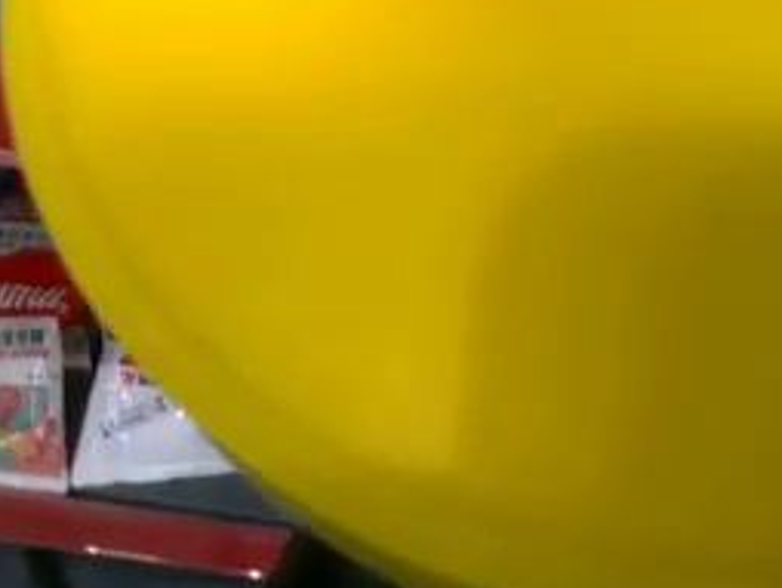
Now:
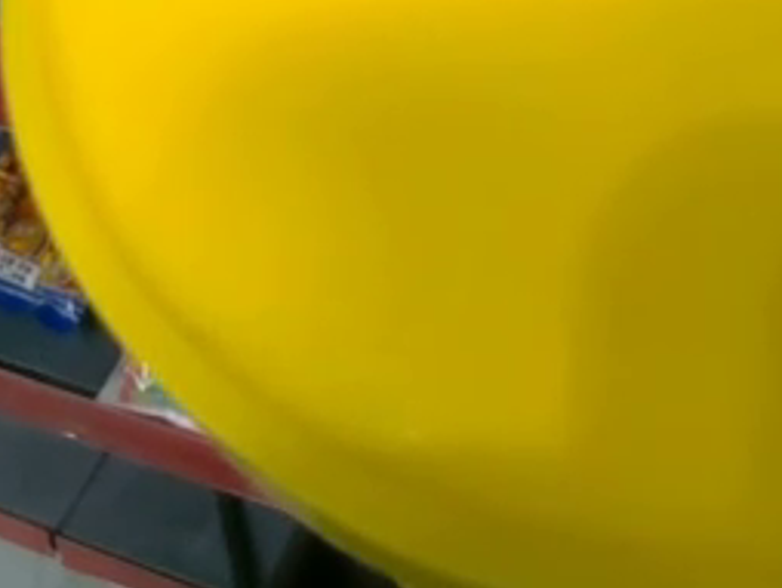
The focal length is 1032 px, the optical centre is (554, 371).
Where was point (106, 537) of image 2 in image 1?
out of view
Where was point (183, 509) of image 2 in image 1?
out of view
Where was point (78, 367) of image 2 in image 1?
out of view
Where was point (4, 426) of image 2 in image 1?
out of view
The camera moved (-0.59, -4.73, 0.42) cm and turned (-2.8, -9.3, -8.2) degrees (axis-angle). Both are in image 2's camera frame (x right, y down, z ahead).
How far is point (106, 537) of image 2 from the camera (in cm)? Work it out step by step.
Match in image 1: out of view, so can't triangulate
Depth by eye ≈ 112.6 cm
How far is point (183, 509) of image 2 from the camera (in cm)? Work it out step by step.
Match in image 1: out of view, so can't triangulate
Depth by eye ≈ 113.2 cm
